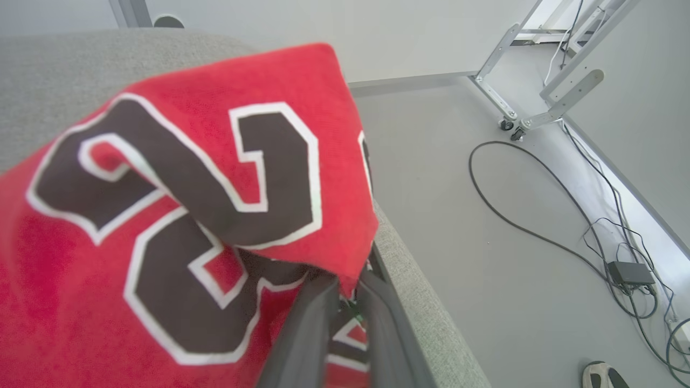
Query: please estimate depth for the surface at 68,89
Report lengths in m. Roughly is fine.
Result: Around 0.18 m
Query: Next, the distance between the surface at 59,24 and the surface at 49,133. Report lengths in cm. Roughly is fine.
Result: Around 26 cm
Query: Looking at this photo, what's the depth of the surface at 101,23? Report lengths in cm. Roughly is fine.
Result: Around 32 cm
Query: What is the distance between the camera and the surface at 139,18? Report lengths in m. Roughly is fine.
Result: Around 0.34 m
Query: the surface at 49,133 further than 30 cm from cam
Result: No
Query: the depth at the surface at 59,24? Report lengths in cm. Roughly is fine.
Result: Around 29 cm
